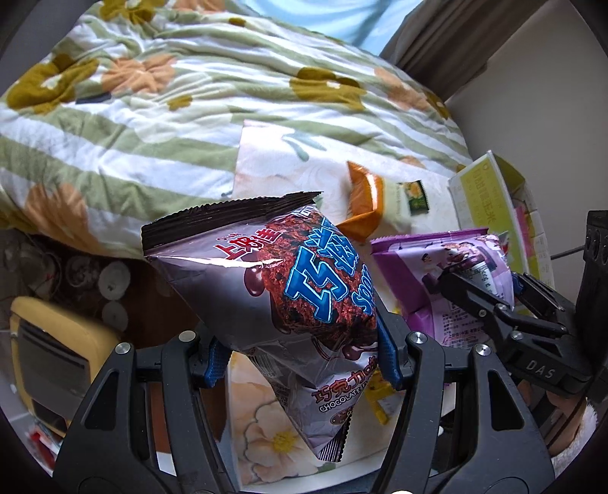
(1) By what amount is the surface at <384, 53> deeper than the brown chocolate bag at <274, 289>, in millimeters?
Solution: 1013mm
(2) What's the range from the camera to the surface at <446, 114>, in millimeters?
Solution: 1007mm
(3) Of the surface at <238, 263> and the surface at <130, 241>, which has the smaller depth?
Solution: The surface at <238, 263>
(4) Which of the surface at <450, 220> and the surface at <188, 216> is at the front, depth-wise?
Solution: The surface at <188, 216>
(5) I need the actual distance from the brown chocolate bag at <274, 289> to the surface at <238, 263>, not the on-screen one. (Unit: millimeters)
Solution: 13mm
